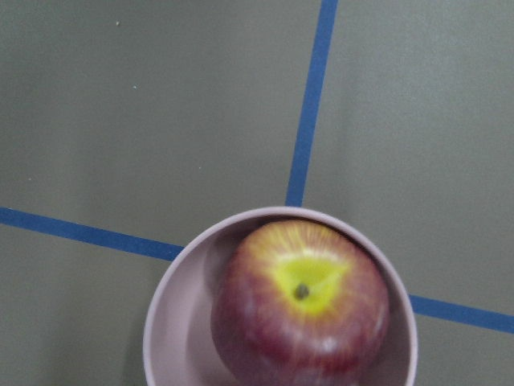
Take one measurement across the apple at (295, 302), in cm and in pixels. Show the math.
Real span ≈ 8.1 cm
Edges: (214, 302), (388, 302)
Span in pixels = 388 − 214 = 174 px
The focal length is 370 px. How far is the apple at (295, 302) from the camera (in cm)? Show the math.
Distance = focal length × real span / span in pixels = 370 × 8.1 / 174 = 17.2 cm
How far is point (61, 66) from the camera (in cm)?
23.7
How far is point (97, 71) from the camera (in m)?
0.24
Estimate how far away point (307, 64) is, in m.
0.23
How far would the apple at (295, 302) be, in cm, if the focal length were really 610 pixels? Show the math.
Distance = focal length × real span / span in pixels = 610 × 8.1 / 174 = 28.4 cm
